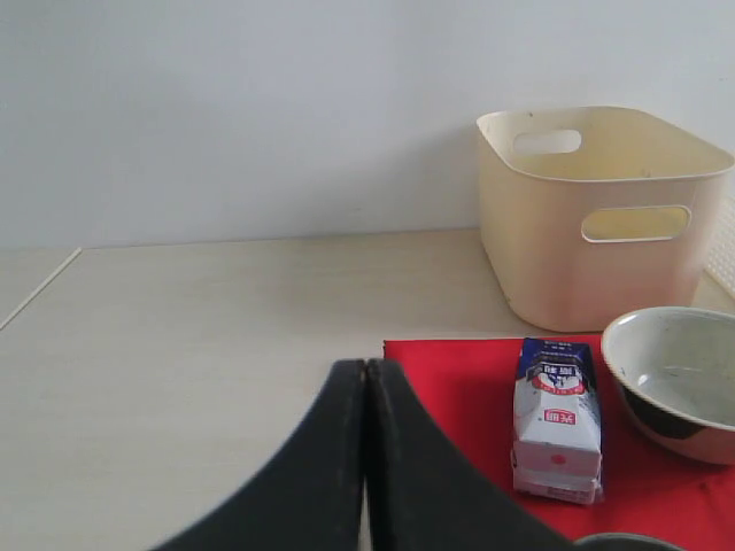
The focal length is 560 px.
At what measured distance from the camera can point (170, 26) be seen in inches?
23.79

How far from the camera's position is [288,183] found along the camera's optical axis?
27.10 inches

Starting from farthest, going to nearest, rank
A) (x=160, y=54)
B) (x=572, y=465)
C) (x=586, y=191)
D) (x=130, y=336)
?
(x=160, y=54) > (x=130, y=336) > (x=586, y=191) > (x=572, y=465)

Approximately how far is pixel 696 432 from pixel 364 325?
28.0 centimetres

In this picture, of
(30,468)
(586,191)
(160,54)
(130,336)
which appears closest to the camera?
(30,468)

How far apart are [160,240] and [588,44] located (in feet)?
1.823

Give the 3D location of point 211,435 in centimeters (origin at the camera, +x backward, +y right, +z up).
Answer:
(-41.1, -11.1, -13.4)

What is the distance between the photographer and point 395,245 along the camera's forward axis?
68.8 cm

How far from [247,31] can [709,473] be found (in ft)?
1.849

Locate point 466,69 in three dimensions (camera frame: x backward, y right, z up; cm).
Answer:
(-63.2, 11.3, 20.1)

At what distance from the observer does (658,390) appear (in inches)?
16.55

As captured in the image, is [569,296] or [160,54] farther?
[160,54]

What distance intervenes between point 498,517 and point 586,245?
44.3 centimetres

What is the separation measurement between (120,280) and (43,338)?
114 millimetres

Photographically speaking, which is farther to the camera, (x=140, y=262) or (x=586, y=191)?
(x=140, y=262)

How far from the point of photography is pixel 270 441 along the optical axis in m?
0.402

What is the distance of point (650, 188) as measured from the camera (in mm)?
450

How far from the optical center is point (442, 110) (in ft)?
2.143

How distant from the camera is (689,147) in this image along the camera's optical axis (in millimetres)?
536

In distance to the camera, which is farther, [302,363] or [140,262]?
[140,262]

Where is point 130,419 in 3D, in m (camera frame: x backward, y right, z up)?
(-0.432, -0.178, -0.128)

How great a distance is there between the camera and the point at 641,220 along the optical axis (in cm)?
58.9

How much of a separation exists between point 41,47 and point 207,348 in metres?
0.381
